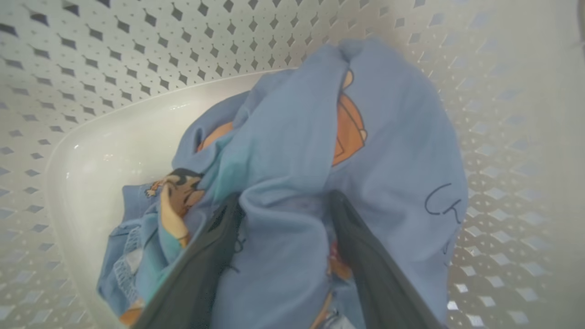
pixel x=133, y=155 camera depth:
0.141 m
est. distance pixel x=86, y=172 to pixel x=112, y=159:
0.017 m
sensor-to-pixel x=55, y=172 distance:
0.129 m
foreground pick, pixel x=471, y=236 vs pixel x=46, y=219:
pixel x=46, y=219
depth of pixel x=86, y=172:
0.135 m
